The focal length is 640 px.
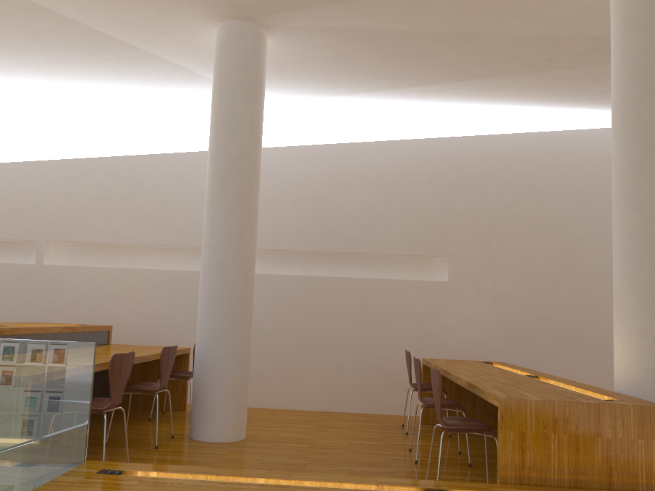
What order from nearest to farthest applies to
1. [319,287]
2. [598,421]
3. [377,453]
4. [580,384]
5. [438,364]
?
[598,421] < [580,384] < [377,453] < [438,364] < [319,287]

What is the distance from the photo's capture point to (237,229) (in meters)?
4.90

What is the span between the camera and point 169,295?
6.76 m

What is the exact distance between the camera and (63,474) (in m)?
2.70

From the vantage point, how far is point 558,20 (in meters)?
4.76

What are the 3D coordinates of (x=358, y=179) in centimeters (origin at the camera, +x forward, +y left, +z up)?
(684, -33, 70)

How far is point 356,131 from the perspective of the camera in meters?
7.02

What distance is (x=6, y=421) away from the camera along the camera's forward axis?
118 inches

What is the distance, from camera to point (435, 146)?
22.5 feet

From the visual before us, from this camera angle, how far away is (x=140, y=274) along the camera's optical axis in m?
6.79

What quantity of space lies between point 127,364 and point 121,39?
328 cm

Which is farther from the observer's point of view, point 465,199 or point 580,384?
point 465,199

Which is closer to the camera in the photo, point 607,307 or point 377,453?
point 377,453

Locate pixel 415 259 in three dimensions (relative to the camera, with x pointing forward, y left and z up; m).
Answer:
(6.93, -0.94, -0.16)

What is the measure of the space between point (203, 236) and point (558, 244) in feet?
12.3

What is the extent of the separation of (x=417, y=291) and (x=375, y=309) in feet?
1.52

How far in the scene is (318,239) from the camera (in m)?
6.77

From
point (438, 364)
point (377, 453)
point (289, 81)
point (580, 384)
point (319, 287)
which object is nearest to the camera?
point (580, 384)

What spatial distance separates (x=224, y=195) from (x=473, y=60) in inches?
97.2

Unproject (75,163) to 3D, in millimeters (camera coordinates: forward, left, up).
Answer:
(6961, 2751, 901)

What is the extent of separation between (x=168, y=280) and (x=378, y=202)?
2366 millimetres

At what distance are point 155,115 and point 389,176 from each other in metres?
2.68

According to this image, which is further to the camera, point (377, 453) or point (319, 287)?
point (319, 287)
